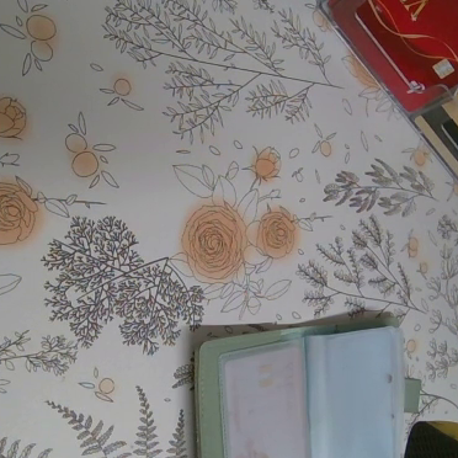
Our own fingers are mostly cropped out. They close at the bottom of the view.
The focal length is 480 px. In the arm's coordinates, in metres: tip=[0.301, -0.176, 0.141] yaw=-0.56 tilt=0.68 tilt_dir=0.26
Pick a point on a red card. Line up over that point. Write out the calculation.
Red card: pixel (411, 31)
Going straight down, the gripper lands at: (26, 361)
Gap right in the image: about 0.216 m
Gap up in the image: about 0.178 m
Image right, in the arm's axes = (cos(yaw), sin(yaw)) = (cos(-0.56), sin(-0.56)) = (0.847, -0.531)
Image up, in the arm's axes = (-sin(yaw), cos(yaw)) = (0.531, 0.847)
Move = gap right * image right + gap up * image up = 0.216 * (0.847, -0.531) + 0.178 * (0.531, 0.847) = (0.277, 0.036) m
New position = tip + move = (0.301, -0.176) + (0.277, 0.036) = (0.578, -0.140) m
Distance to move = sqrt(0.277^2 + 0.036^2) = 0.279 m
Already lined up (within 0.02 m)? 0.279 >= 0.02, so no
